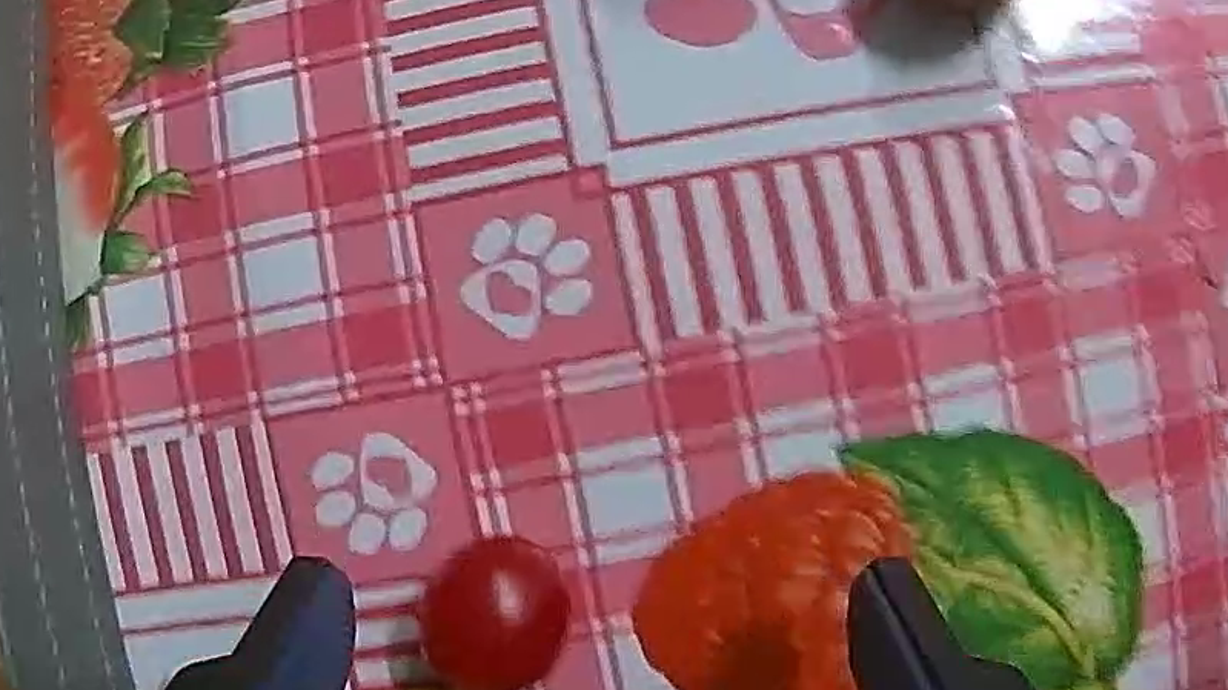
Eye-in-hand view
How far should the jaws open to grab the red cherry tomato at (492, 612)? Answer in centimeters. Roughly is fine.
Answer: 2 cm
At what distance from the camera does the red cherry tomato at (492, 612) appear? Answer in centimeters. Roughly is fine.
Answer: 12 cm
